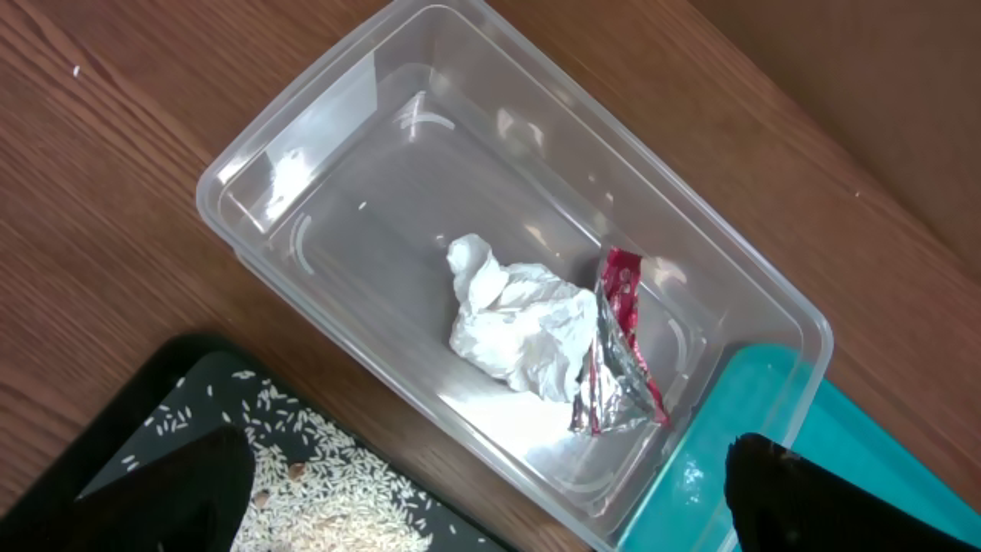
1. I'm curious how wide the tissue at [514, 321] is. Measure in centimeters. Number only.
9.1
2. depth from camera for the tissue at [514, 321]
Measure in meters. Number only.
0.312
